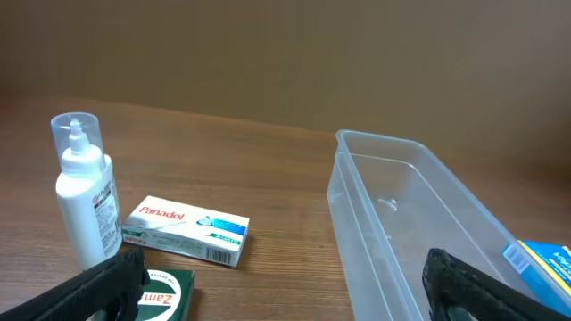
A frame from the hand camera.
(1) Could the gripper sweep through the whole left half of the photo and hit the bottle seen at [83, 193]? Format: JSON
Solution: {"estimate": "yes"}
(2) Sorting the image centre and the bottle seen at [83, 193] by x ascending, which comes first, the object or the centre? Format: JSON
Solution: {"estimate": "the object"}
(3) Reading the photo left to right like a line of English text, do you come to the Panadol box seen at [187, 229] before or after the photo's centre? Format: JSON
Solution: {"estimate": "before"}
